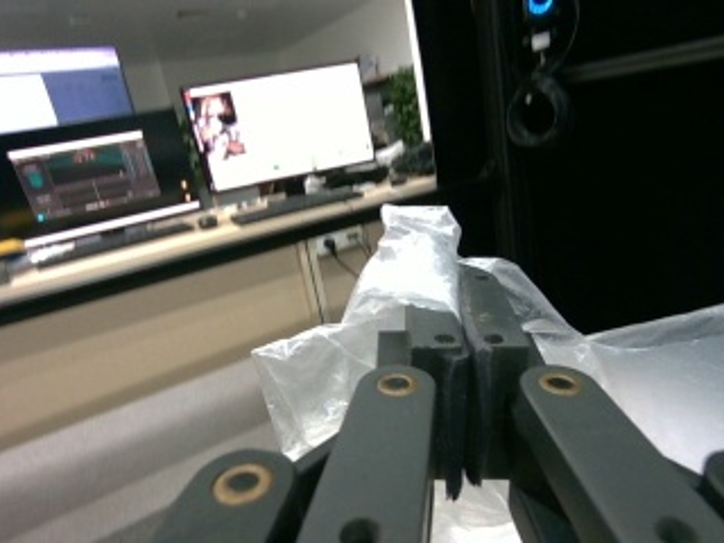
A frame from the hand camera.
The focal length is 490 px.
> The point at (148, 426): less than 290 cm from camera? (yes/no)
Yes
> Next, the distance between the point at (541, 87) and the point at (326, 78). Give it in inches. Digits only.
33.2
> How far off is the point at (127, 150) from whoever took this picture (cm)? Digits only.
165.9
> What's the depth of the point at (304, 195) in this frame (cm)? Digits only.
185.5
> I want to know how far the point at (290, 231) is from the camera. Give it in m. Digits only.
1.106
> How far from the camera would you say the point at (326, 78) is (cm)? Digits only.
173.5
